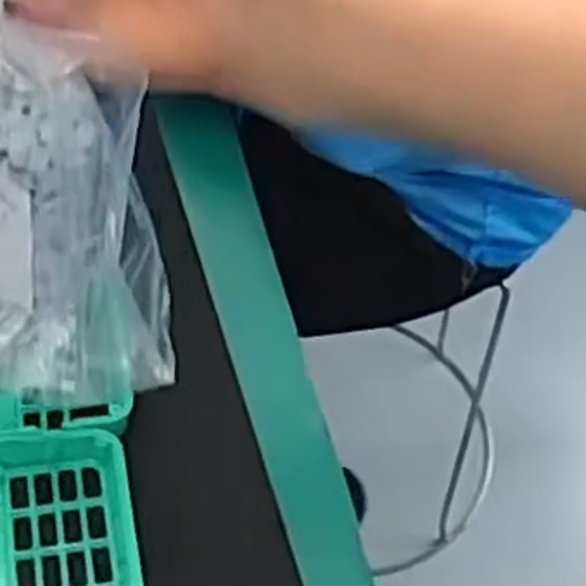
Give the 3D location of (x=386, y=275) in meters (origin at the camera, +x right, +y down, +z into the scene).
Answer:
(0.064, -0.012, 0.775)

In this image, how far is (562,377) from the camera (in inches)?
51.22

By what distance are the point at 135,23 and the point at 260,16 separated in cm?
3.6

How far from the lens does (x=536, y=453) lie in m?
1.346

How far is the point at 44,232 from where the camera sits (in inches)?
12.59

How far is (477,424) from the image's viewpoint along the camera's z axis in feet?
3.938

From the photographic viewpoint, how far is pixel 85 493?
1.286 feet

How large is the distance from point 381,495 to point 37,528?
93.1cm

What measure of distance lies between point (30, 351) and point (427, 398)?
1.057 metres

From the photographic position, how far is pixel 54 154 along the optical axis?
0.313m

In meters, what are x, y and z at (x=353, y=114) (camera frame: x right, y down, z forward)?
(0.018, -0.054, 0.340)

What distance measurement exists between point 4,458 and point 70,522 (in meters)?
0.033

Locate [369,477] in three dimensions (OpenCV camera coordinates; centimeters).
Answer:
(8.7, 21.4, 129.5)

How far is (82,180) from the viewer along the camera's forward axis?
1.057 feet

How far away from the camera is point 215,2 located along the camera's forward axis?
0.307m

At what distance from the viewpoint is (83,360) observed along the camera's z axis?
33.5 centimetres
